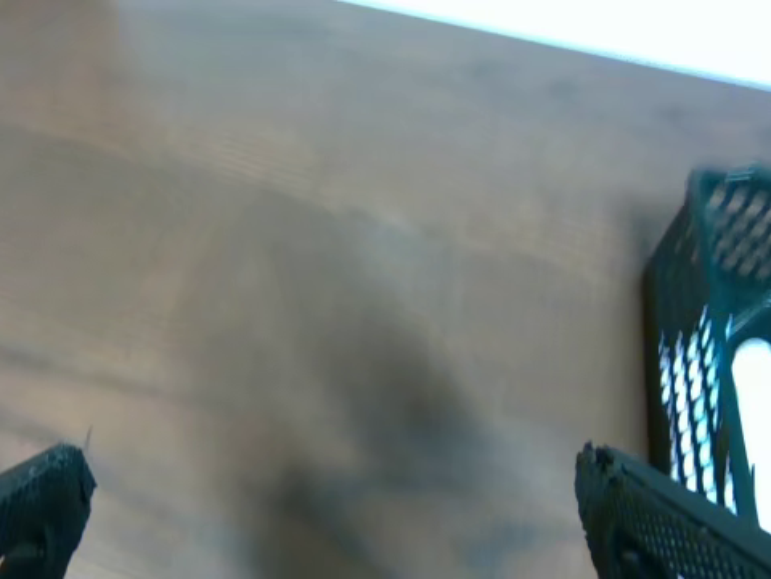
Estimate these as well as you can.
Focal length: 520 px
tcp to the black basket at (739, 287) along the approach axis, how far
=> 10.8 in.
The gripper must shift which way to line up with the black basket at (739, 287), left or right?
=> Right.
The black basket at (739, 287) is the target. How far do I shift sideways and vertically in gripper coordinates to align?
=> Right by 12.0 in, down by 3.7 in.
